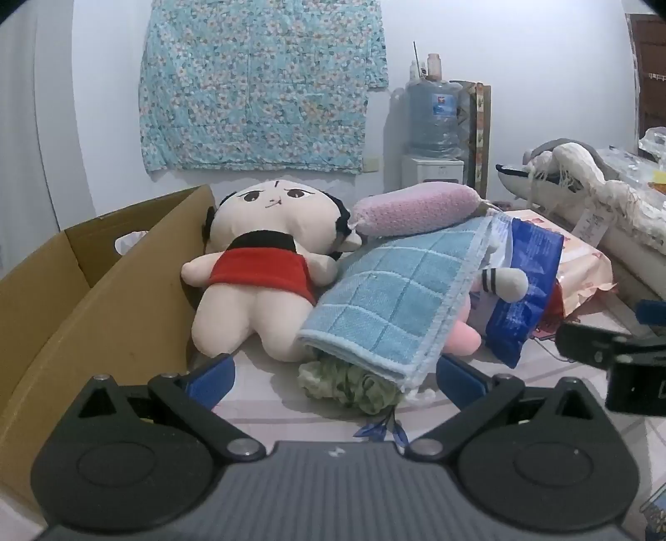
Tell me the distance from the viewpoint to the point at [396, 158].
1792 mm, roughly.
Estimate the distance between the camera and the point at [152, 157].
1596 mm from the camera.
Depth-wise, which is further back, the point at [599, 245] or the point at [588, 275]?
The point at [599, 245], I'd say.
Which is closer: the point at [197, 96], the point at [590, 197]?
The point at [590, 197] is closer.
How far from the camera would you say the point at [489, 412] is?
The camera is 67 mm from the point at [489, 412].
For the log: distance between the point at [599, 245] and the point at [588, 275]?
Around 103 mm.
